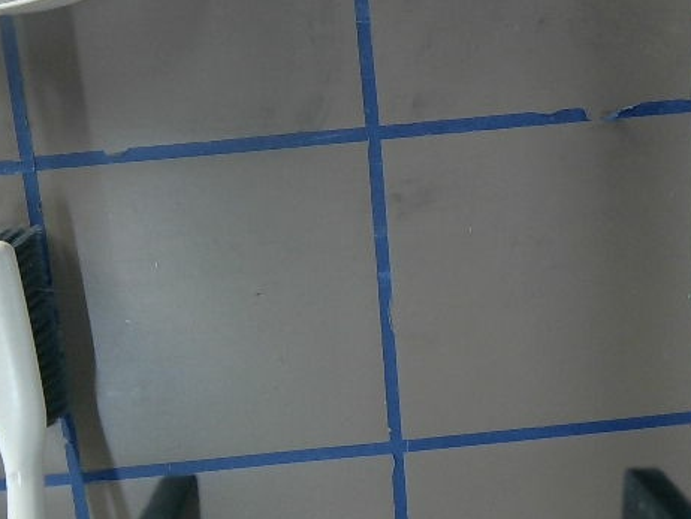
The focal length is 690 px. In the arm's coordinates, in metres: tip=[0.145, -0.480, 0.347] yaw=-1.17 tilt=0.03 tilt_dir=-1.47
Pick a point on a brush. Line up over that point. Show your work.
Brush: at (2, 269)
Spot straight below the gripper: (361, 267)
Gap right in the picture ≈ -0.231 m
Gap up in the picture ≈ 0.012 m
Picture right, in the arm's axes = (cos(yaw), sin(yaw)) = (cos(-1.17), sin(-1.17)) = (0.390, -0.921)
Picture up, in the arm's axes = (-sin(yaw), cos(yaw)) = (0.921, 0.390)
Move = gap right · picture right + gap up · picture up = -0.231 · (0.390, -0.921) + 0.012 · (0.921, 0.390) = (-0.079, 0.217) m
New position = tip + move = (0.145, -0.480) + (-0.079, 0.217) = (0.066, -0.263) m
Length of the move = √((-0.079)² + 0.217²) = 0.231 m
Lined up before the move (within 0.02 m)? 0.231 ≥ 0.02, so no
